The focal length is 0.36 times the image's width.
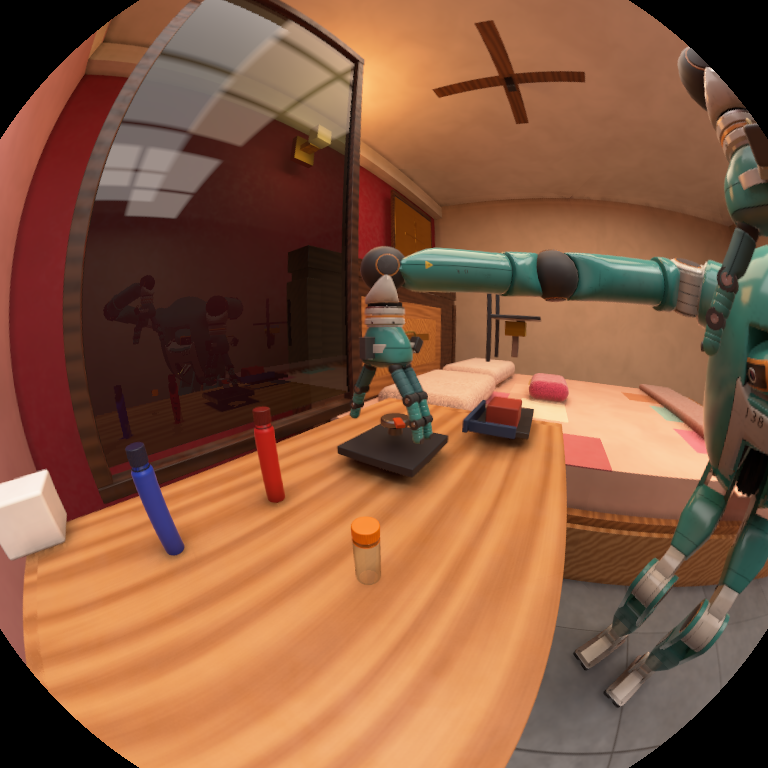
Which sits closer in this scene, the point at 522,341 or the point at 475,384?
the point at 475,384

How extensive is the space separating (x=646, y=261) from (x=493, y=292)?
32.7 cm

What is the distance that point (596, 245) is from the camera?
8.032 ft

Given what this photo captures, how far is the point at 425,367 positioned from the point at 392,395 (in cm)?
110.7

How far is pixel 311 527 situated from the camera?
28.6cm

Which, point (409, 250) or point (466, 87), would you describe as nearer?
point (466, 87)

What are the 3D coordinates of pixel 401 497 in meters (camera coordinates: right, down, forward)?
(0.024, 0.155, 0.352)

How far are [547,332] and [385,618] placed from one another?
3.710 metres

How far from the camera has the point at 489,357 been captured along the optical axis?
1.881 ft

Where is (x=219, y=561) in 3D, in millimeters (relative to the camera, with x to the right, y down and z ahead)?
(-173, 187, 210)

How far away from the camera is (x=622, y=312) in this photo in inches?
96.44

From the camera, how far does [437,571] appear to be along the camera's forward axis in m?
0.221

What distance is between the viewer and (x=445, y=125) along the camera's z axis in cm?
160.4

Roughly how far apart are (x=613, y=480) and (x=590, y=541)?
0.802 ft

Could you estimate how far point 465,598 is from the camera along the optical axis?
184 millimetres

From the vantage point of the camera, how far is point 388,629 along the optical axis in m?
0.158

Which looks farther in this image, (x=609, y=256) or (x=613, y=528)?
(x=613, y=528)

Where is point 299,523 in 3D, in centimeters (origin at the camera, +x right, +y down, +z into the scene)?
(-10.2, 16.9, 29.2)

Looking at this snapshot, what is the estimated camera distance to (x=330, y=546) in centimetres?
25.7

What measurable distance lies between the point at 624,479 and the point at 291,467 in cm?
105.0

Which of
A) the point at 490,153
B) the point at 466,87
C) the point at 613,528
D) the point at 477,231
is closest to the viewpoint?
the point at 613,528

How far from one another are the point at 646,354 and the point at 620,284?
11.710 ft

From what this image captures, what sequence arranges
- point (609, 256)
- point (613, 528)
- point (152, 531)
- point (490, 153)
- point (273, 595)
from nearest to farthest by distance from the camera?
point (273, 595), point (152, 531), point (609, 256), point (613, 528), point (490, 153)
